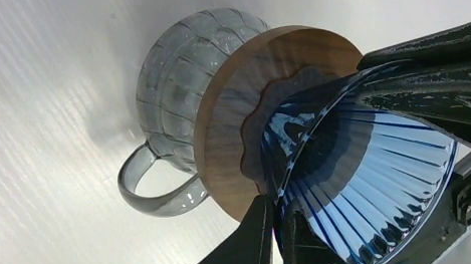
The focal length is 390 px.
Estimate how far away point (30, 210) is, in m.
0.233
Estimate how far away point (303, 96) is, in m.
0.158
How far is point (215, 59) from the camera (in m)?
0.214
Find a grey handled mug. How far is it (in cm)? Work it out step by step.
Position in the image: (188, 54)
Edge pixels: (145, 212), (219, 9)
Apparent size = √((219 − 145)² + (212 − 9)²) = 216 px
True size ≈ 13.1 cm
Depth = focal length × true size ÷ apparent size = 390 × 13.1 ÷ 216 = 23.7 cm
